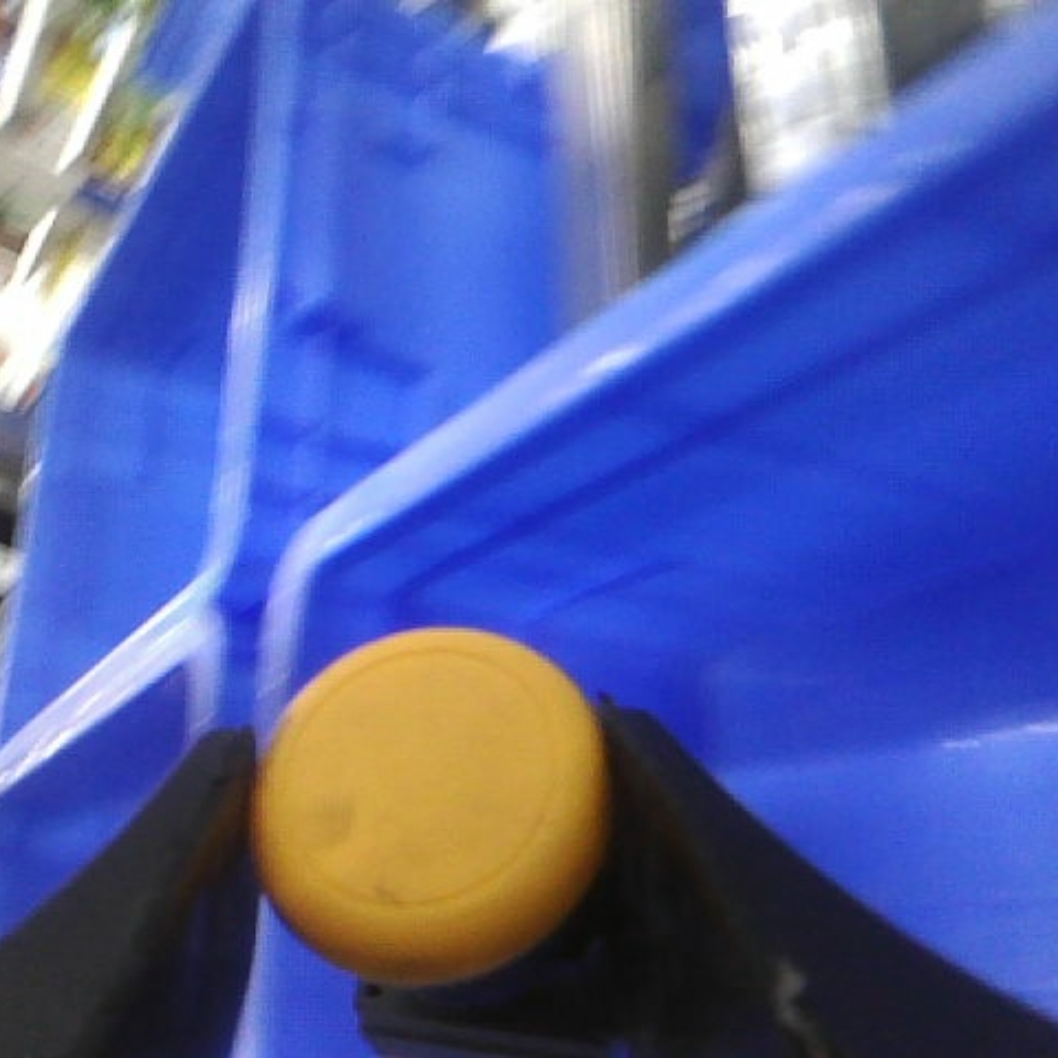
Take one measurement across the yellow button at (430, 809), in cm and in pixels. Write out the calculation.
Real span ≈ 3.6 cm
Edge pixels: (430, 629), (430, 984)
Span in the image = 984 - 629 = 355 px
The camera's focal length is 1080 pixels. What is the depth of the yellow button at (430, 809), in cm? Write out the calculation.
Distance = focal length × real span / span in the image = 1080 × 3.6 / 355 = 11.0 cm
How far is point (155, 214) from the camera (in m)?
0.669
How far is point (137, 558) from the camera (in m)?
0.793
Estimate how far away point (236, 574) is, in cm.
37.2
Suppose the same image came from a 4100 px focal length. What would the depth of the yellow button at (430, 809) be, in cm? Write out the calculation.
Distance = focal length × real span / span in the image = 4100 × 3.6 / 355 = 41.6 cm
